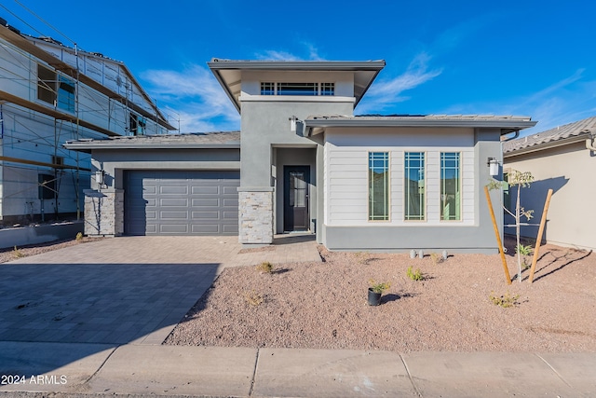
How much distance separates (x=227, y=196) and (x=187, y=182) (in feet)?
5.17

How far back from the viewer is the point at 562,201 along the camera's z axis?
8031 millimetres

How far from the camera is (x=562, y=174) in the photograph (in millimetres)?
8023

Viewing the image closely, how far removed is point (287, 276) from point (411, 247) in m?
3.55

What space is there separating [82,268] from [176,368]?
4999mm

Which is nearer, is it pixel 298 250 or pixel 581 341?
pixel 581 341

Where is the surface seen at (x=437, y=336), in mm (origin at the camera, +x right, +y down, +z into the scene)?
(1720, 1691, 3398)

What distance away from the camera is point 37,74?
37.8 feet

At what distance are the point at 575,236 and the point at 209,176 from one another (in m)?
11.4

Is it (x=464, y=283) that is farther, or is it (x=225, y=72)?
(x=225, y=72)

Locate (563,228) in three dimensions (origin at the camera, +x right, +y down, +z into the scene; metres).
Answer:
(7.70, 0.86, 7.96)

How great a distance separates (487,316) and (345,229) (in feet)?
12.0

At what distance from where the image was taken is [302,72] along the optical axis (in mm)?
8367

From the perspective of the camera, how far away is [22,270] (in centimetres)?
609

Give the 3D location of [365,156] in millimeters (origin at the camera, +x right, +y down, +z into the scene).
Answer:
(1769, -1122, 7207)

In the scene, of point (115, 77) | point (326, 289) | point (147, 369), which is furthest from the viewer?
point (115, 77)

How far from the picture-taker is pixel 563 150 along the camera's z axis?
8031 millimetres

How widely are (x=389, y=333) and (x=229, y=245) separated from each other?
20.5 feet

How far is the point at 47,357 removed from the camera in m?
2.99

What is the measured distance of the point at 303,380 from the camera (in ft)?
8.71

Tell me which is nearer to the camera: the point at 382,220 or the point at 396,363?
the point at 396,363

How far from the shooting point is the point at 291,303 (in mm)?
4301

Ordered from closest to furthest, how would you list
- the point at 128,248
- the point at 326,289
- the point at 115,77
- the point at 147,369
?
the point at 147,369
the point at 326,289
the point at 128,248
the point at 115,77
